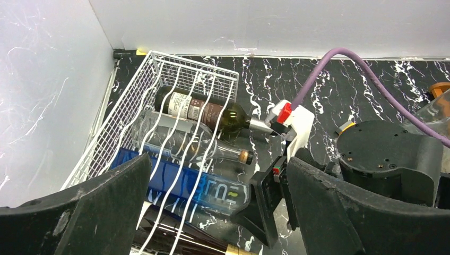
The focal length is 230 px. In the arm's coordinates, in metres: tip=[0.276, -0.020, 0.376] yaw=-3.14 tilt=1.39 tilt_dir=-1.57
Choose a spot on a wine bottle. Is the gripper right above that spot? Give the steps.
Wine bottle: at (197, 243)
Spot straight below the gripper: (212, 226)
Gap right in the image ≈ -0.026 m
Gap up in the image ≈ -0.034 m
Image right, in the arm's axes = (cos(yaw), sin(yaw)) = (cos(-3.14), sin(-3.14)) = (-1.000, -0.002)
Image up, in the arm's axes = (-sin(yaw), cos(yaw)) = (0.002, -1.000)
Move = gap right × image right + gap up × image up = -0.026 × (-1.000, -0.002) + (-0.034) × (0.002, -1.000) = (0.026, 0.034) m
Target = tip + move = (0.276, -0.020) + (0.026, 0.034) = (0.302, 0.014) m
Distance to move = √(0.026² + 0.034²) = 0.043 m
Lined up (within 0.02 m)? 0.043 ≥ 0.02, so no
